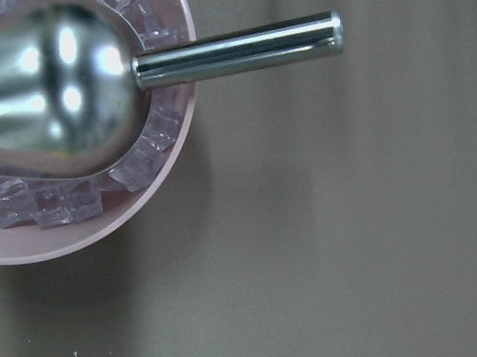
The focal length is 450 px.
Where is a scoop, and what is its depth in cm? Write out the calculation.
Location: (40, 94)
Edge pixels: (108, 167), (115, 12)
Span in pixels = √((115 − 108)² + (167 − 12)²) = 155 px
Actual span ≈ 7.7 cm
Depth = focal length × actual span ÷ span in pixels = 450 × 7.7 ÷ 155 = 22.4 cm
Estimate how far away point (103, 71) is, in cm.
21.1
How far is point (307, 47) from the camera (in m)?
0.196
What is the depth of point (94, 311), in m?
0.327
